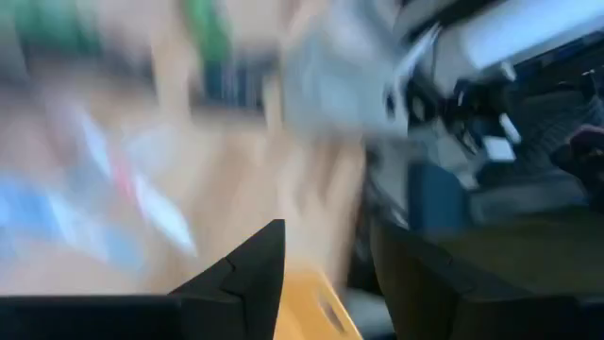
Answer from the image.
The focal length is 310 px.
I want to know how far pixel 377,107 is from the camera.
around 526 mm
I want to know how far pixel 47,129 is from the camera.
around 238 mm
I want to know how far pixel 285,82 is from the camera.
around 429 mm
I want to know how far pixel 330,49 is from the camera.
around 460 mm
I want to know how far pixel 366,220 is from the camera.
around 457 mm
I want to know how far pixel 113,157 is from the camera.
around 265 mm
